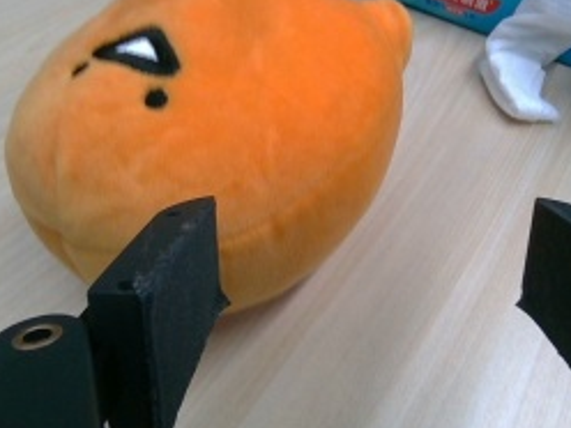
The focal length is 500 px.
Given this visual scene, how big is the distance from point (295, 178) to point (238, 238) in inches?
0.98

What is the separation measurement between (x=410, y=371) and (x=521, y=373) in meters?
0.044

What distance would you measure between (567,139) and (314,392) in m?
0.203

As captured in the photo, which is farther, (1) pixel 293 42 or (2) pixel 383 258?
(2) pixel 383 258

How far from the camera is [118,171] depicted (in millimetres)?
131

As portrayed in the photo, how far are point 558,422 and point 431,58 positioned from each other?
0.222 metres

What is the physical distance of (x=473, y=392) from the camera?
0.605 ft

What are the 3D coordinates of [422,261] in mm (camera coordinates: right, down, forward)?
(61, 21, 220)

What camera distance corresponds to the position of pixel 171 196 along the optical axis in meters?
0.118

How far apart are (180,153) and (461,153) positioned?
0.179 metres

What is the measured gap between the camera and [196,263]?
8.9cm

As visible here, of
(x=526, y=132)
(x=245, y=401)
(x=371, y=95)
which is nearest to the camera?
(x=371, y=95)

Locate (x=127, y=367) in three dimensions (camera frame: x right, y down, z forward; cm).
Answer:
(-2.1, 2.1, 7.1)

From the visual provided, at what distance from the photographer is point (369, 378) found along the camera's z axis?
18.8 cm

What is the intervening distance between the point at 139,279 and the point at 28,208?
8.8cm

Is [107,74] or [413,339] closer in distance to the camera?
[107,74]

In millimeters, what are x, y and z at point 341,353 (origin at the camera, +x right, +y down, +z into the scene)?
(22, 54, 194)

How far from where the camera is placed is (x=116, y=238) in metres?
0.119

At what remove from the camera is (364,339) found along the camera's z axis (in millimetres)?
197

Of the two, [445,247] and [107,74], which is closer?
[107,74]

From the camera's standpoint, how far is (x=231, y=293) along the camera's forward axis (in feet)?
0.492

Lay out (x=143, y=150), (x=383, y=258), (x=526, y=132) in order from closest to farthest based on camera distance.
(x=143, y=150) < (x=383, y=258) < (x=526, y=132)

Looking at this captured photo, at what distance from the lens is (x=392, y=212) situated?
0.236 metres
